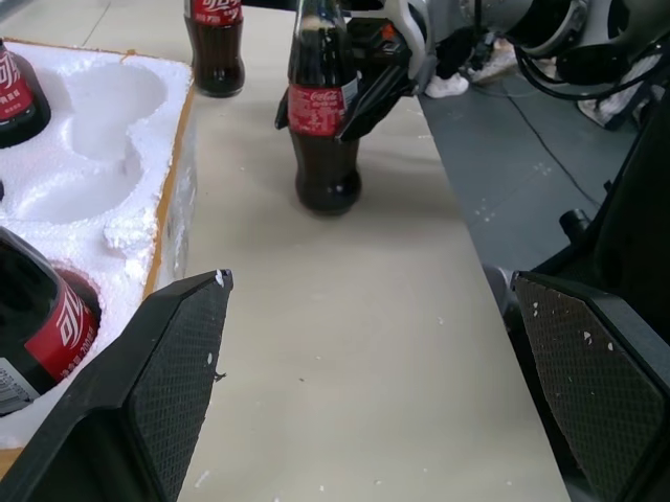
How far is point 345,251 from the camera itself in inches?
12.81

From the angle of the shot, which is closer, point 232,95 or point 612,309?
point 612,309

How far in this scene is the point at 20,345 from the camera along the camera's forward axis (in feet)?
0.458

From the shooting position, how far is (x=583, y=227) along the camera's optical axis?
62.8 centimetres

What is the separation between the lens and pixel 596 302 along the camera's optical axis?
7.4cm

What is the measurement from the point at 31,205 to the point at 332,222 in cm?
20.3

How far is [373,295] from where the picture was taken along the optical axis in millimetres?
303

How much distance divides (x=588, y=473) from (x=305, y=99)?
0.256m

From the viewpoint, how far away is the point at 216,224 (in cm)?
32.2

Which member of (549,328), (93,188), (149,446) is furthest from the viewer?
(93,188)

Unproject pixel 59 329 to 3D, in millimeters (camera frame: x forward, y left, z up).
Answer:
(151, 102, -28)

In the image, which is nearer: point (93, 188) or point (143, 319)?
point (143, 319)

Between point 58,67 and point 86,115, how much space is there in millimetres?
34

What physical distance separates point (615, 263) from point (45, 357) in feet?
1.106

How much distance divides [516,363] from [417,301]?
80 mm

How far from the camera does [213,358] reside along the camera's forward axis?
86 millimetres

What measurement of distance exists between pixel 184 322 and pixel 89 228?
14.7 cm

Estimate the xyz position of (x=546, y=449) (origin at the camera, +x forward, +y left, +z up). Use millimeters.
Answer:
(249, -130, -120)

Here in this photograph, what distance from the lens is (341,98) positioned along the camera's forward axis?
0.273 meters

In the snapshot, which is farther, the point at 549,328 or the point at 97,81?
the point at 97,81

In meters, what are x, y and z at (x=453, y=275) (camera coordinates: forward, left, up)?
(0.327, -0.094, -0.018)

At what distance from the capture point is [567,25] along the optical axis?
303 mm

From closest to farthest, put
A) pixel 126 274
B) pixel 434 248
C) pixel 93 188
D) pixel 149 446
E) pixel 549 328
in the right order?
pixel 149 446 < pixel 549 328 < pixel 126 274 < pixel 93 188 < pixel 434 248
